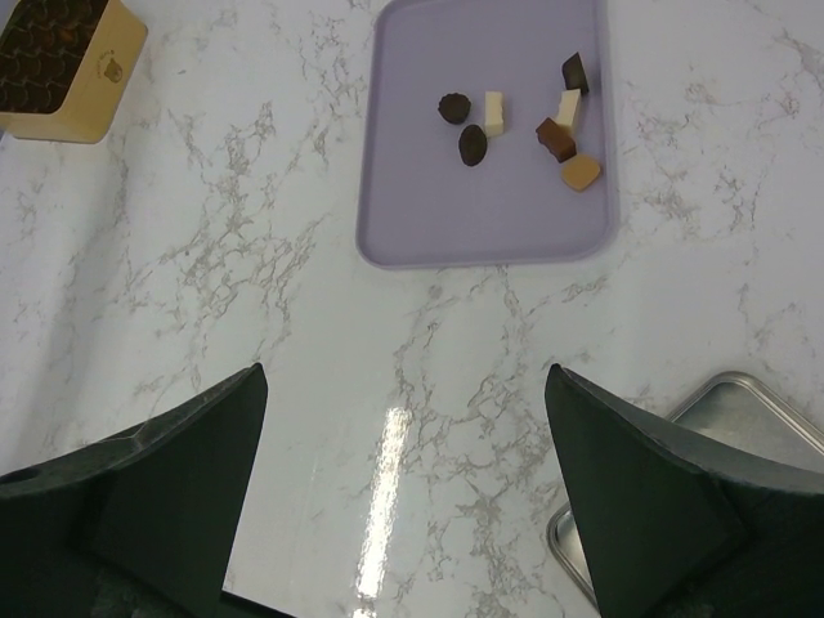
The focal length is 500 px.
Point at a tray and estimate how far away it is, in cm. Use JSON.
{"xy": [425, 206], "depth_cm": 46.2}
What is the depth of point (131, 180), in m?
0.59
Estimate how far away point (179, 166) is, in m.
0.57
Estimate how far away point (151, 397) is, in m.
0.50
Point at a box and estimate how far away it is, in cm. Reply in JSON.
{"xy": [77, 110], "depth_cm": 59.3}
